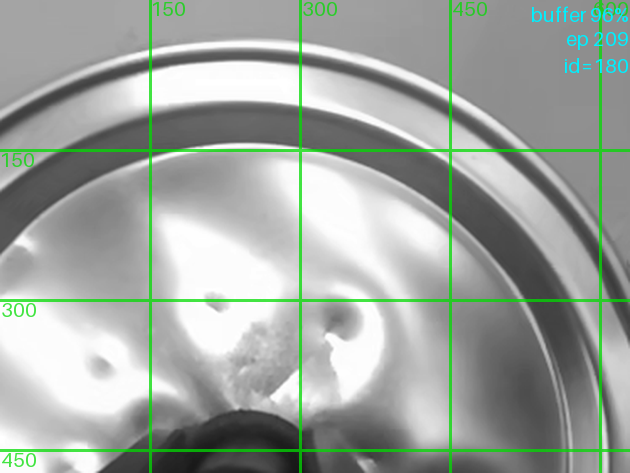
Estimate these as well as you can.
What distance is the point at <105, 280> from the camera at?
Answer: 148 millimeters
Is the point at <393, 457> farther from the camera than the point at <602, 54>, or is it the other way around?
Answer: The point at <602, 54>
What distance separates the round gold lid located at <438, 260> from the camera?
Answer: 150 millimeters
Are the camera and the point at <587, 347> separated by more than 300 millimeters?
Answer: No
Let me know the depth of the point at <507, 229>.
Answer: 147 millimeters
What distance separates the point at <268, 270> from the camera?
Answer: 149 millimeters
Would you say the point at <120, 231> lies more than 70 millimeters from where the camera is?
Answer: Yes
